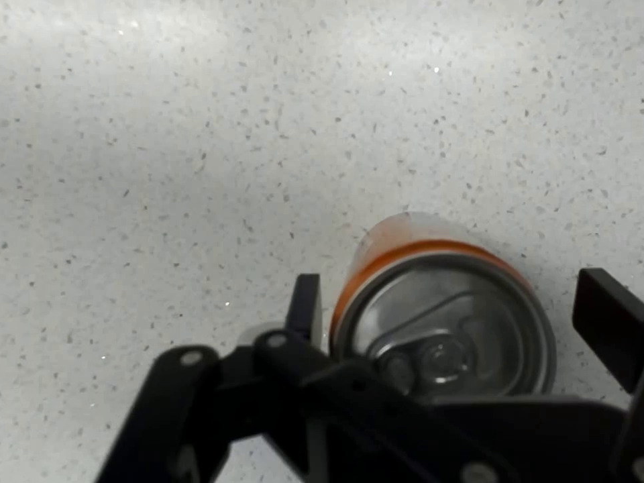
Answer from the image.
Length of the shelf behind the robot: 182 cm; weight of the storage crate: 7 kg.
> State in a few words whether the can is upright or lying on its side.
It is upright.
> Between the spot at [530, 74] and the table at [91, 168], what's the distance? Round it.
Best guess: 20 cm.
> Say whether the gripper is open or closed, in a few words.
It is open.
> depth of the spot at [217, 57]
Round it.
Depth: 22 cm.
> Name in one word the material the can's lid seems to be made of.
Metal
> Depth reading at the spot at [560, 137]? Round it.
Close to 21 cm.
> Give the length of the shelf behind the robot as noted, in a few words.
182 cm
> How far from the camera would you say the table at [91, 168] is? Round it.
24 cm from the camera.
